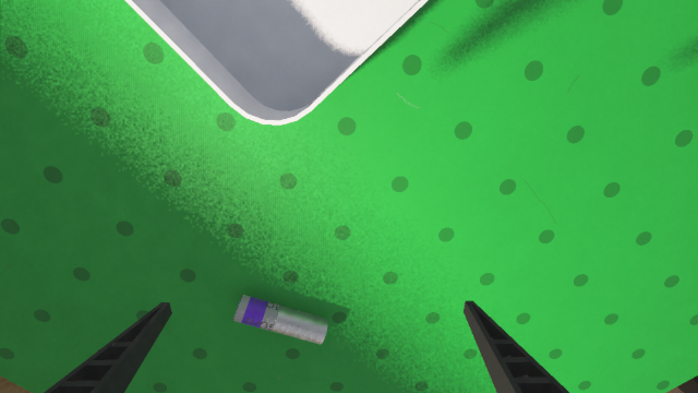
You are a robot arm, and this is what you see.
<question>What depth would a depth sensor at the camera report for the point at (521, 388)?</question>
<answer>Approximately 8.8cm</answer>
<question>Which one is closer up, the point at (644, 40) or the point at (557, 271)?</question>
<answer>The point at (644, 40)</answer>
<question>please estimate depth for the battery at (281, 319)</question>
<answer>Approximately 23.2cm</answer>
<question>If I'm looking through this camera, how far away is the point at (276, 153)?</question>
<answer>Approximately 20.6cm</answer>
<question>Kindly provide the distance between the point at (333, 240) and the battery at (281, 319).</question>
<answer>Approximately 6.6cm</answer>
